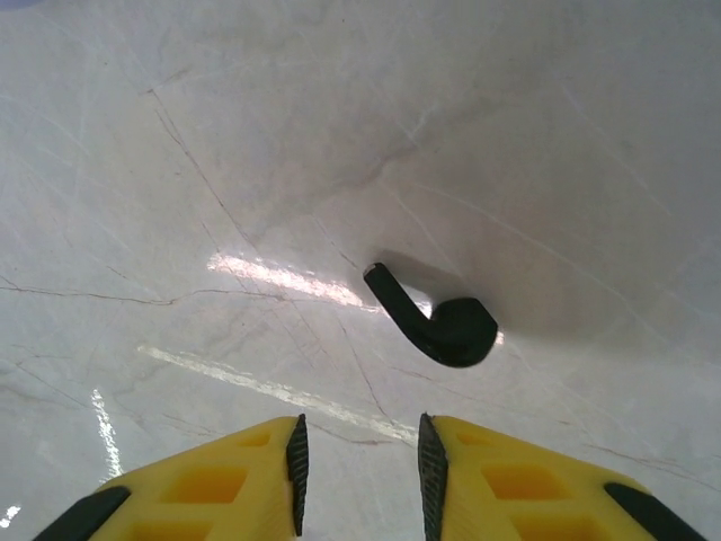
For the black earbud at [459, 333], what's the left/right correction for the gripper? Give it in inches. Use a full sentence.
To line the gripper up with the black earbud at [459, 333], it needs to move 0.9 inches to the right.
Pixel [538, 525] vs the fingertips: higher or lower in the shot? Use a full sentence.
Pixel [538, 525] is lower in the shot.
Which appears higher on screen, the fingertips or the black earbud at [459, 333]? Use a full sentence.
The black earbud at [459, 333] is higher in the picture.
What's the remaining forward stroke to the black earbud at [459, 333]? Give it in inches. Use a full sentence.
The approach-axis offset between the TCP and the black earbud at [459, 333] is 0.6 inches.
